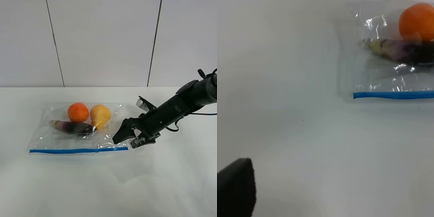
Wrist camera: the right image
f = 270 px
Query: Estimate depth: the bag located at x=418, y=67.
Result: 49.6 centimeters.
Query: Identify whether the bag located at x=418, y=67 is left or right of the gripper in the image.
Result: Right.
